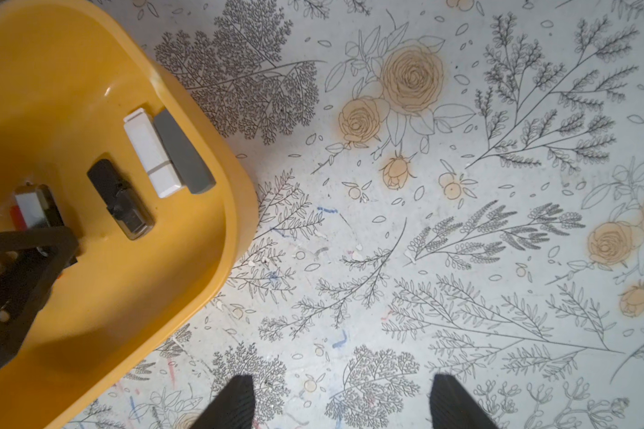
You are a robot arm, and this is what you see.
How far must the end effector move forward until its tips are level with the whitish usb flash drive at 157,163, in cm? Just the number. 13
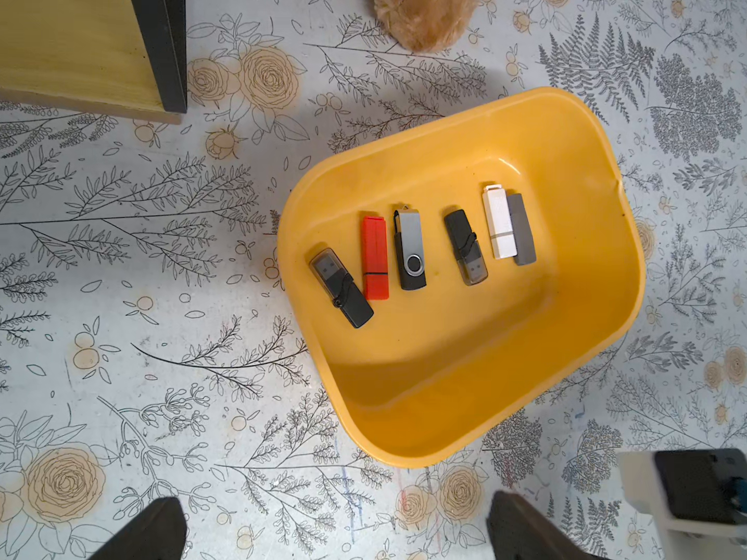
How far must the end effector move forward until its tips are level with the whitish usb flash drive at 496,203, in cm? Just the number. 22
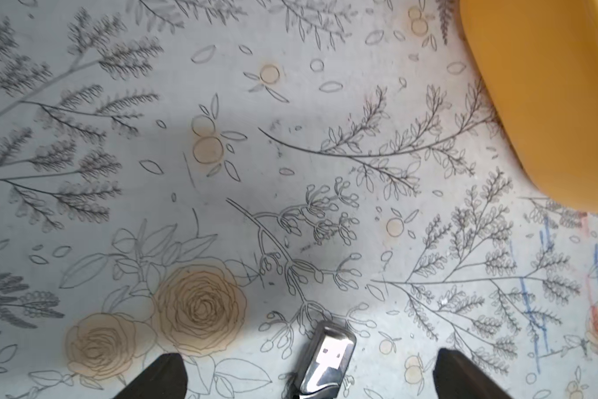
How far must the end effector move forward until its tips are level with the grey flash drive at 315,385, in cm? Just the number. 2
